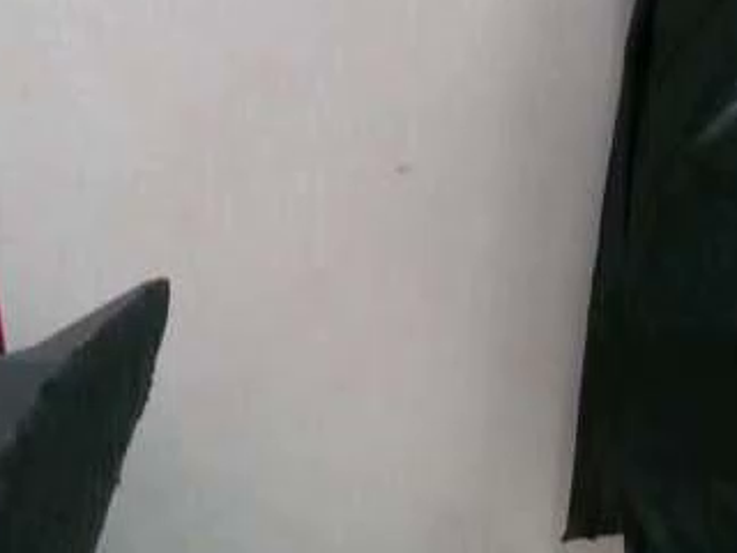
What's the distance to the surface at (295, 489) from the camera position? In cm, please. Number only. -> 54
How far back from the lens is the wall at (358, 213)? In cm, please. Number only. -> 50
depth from camera for the surface at (196, 266)
In cm, please. Number only. -> 51
What's the camera depth reading for the surface at (369, 8)? In cm, please. Number only. -> 47
What's the spatial distance between the wall at (358, 213) and the surface at (482, 8)? In cm, please. Number only. -> 13
depth of the surface at (238, 24)
In cm, please. Number only. -> 47
